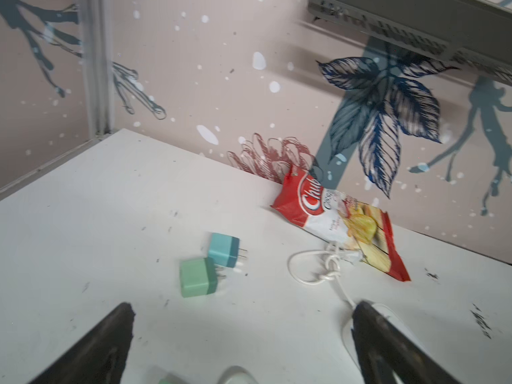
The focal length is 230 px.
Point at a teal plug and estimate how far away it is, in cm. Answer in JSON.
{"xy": [223, 249], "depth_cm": 34.4}
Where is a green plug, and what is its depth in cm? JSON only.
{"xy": [198, 277], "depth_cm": 29.8}
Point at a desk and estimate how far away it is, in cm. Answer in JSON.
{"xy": [60, 248], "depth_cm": 30.3}
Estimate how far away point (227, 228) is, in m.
0.417
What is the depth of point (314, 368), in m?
0.277
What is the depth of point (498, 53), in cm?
30.0
